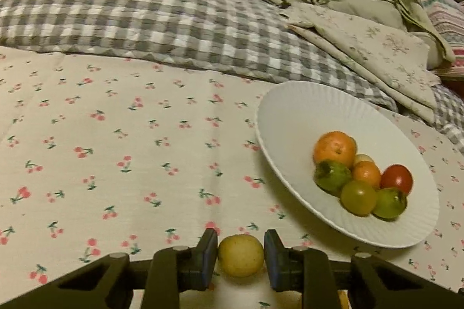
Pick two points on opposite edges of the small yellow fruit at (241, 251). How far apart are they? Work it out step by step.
Real size ≈ 2.4 cm
Edge pixels: (241, 234), (241, 279)
Size in the image = 279 - 234 = 45 px
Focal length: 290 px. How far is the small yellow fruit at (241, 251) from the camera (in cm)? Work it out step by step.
Depth = focal length * real size / size in the image = 290 * 2.4 / 45 = 15.5 cm
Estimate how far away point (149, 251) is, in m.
0.180
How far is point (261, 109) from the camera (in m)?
0.257
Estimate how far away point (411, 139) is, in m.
0.376
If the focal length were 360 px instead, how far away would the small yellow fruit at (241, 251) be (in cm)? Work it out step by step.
Depth = focal length * real size / size in the image = 360 * 2.4 / 45 = 19.2 cm
